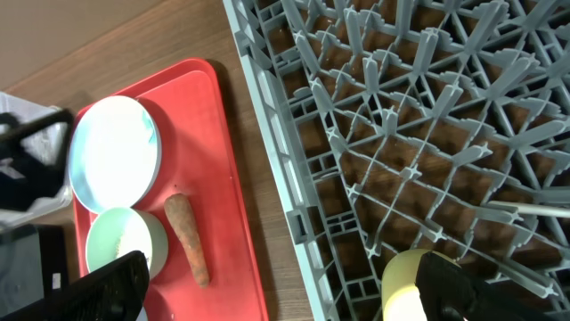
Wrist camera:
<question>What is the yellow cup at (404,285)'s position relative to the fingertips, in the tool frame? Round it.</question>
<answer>right 0.09 metres, down 0.09 metres and forward 0.08 metres</answer>
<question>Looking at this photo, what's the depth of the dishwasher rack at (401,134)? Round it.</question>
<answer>0.32 metres</answer>
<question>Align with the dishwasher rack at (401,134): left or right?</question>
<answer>right</answer>
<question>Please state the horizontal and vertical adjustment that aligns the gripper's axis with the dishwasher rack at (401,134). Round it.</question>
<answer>right 0.13 metres and down 0.04 metres</answer>
